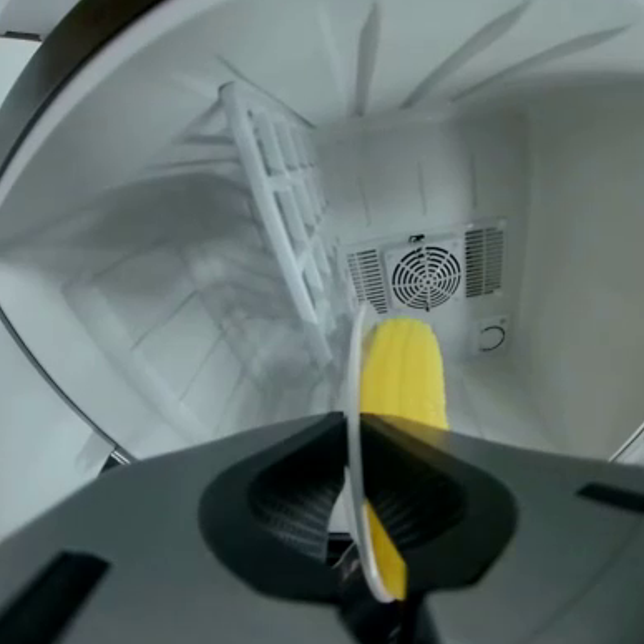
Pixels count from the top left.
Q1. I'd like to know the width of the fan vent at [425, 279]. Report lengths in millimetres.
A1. 79 millimetres.

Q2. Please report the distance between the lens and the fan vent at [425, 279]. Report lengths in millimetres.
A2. 278 millimetres.

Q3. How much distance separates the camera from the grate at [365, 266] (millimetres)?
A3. 284 millimetres.

